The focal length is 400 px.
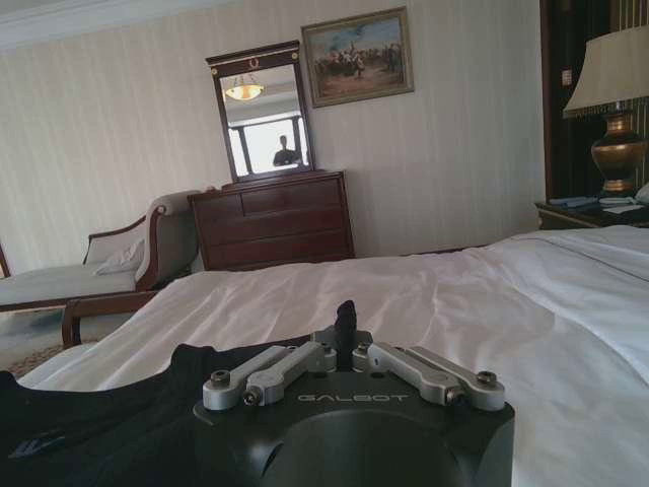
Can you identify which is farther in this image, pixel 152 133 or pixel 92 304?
pixel 152 133

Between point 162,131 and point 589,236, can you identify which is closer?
point 589,236

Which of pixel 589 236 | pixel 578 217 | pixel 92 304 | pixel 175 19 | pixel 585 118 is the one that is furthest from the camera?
pixel 175 19

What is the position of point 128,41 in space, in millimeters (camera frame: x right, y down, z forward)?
(-1536, -1652, 3170)

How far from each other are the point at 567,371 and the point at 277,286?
796 mm

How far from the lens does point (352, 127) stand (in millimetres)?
3179

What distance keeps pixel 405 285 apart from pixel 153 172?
9.557 feet

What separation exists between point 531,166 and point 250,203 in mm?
2192

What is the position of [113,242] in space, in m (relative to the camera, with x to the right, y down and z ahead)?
(-1.752, -0.032, 3.365)

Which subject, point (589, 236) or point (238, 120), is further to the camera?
point (238, 120)

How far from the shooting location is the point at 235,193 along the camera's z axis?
2891 mm

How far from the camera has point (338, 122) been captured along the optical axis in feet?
10.433

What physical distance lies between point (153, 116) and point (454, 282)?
3045mm

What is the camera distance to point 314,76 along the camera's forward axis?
310.2cm

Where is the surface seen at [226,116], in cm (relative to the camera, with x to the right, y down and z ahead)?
(-74.8, -104.9, 319.4)

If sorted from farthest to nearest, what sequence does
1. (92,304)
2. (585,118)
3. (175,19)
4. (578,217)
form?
1. (175,19)
2. (585,118)
3. (578,217)
4. (92,304)

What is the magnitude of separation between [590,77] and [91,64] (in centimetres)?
348.9

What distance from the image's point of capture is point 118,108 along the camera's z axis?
3.295 metres

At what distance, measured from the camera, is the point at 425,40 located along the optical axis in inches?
117.40

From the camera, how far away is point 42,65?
128.62 inches

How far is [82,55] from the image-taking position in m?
3.223

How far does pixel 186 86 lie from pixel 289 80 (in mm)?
853

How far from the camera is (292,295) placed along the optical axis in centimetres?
111.3
